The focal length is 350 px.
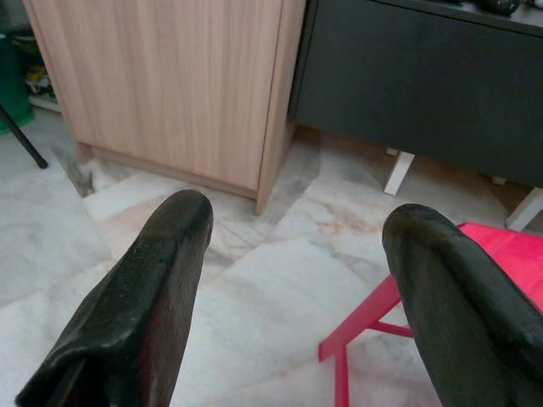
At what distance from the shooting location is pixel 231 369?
649 mm

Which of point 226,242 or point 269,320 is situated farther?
point 226,242

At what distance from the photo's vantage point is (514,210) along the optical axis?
1027mm

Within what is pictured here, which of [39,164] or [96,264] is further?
[39,164]

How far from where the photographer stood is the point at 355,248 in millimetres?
910

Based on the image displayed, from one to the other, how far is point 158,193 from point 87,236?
0.210 metres

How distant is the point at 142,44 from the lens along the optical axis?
708 mm

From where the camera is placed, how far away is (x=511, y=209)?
3.672 feet

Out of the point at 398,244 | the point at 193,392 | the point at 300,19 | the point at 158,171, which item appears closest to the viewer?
the point at 398,244

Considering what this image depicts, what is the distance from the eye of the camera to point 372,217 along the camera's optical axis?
1002 mm

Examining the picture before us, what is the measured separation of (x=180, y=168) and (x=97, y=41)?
0.335m

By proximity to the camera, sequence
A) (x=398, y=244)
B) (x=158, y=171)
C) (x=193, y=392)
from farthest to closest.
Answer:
(x=158, y=171)
(x=193, y=392)
(x=398, y=244)

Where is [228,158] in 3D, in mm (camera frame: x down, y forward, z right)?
(-108, 847, -111)

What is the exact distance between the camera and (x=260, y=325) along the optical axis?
0.721 meters

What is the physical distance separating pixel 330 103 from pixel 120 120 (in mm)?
528

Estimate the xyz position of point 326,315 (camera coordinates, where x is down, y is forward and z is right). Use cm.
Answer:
(25.0, 75.6, 11.6)

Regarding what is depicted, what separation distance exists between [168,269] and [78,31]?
858 millimetres

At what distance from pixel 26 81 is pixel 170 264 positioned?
139.1 centimetres

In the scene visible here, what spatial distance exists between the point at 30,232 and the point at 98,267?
0.660ft

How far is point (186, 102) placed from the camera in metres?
0.772

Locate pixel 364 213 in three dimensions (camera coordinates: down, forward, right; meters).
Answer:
(0.031, 1.012, 0.268)

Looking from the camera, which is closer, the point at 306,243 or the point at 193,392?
the point at 193,392

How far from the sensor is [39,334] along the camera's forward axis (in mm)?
648
